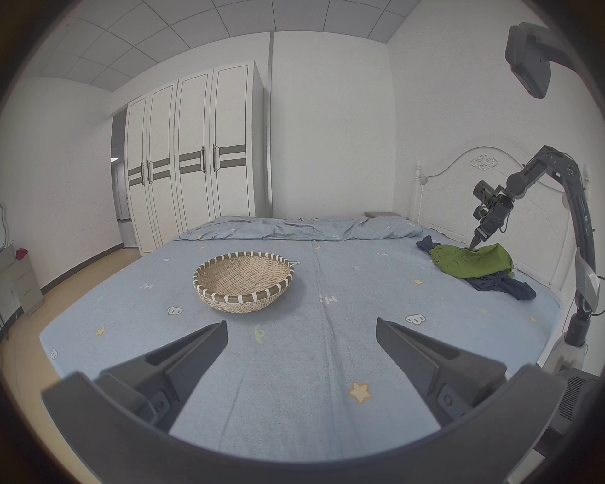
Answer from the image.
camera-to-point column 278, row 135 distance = 5.4 ft.
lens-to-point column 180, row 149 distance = 3.8 ft.
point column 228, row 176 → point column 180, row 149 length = 1.9 ft.
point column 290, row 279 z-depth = 1.3 ft.
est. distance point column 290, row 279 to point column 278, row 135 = 6.0 ft.
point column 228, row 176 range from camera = 4.2 ft.
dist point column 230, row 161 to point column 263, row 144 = 2.0 ft.
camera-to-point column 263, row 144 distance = 5.4 ft.
